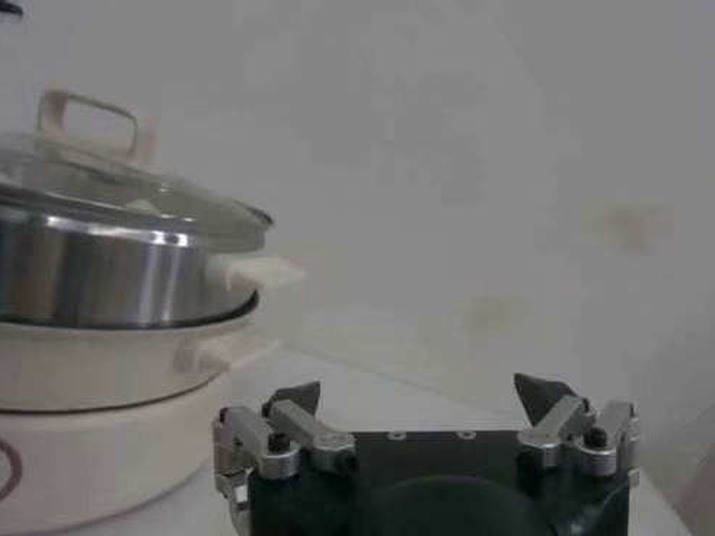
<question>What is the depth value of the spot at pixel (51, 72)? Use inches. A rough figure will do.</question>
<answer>31 in</answer>
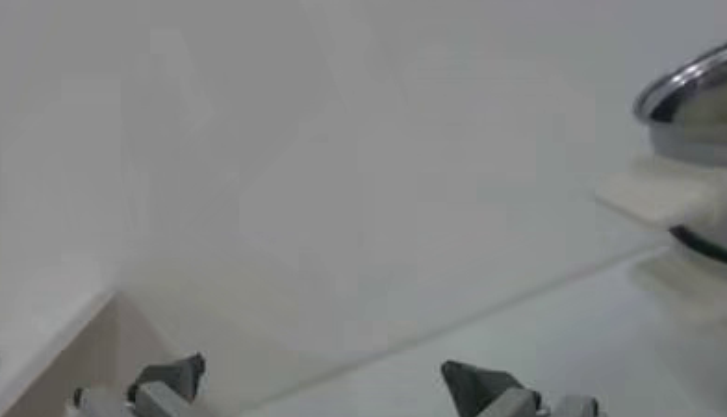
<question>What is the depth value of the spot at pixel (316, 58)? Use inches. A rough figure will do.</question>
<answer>24 in</answer>
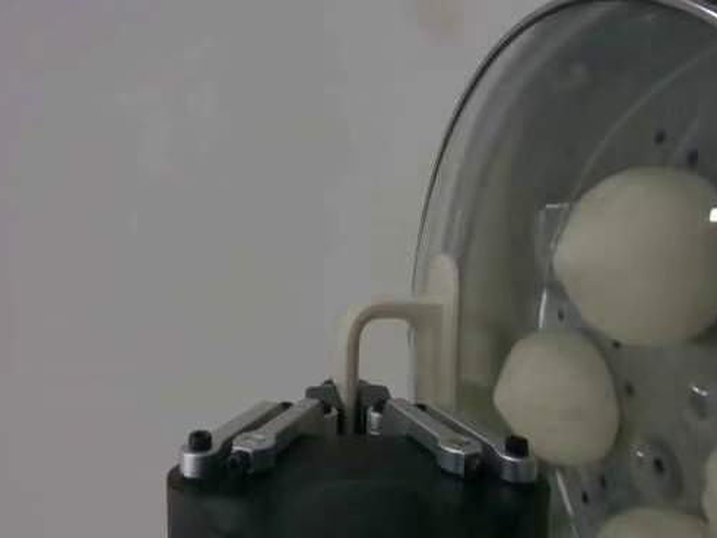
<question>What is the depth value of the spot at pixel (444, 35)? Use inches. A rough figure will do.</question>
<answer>21 in</answer>
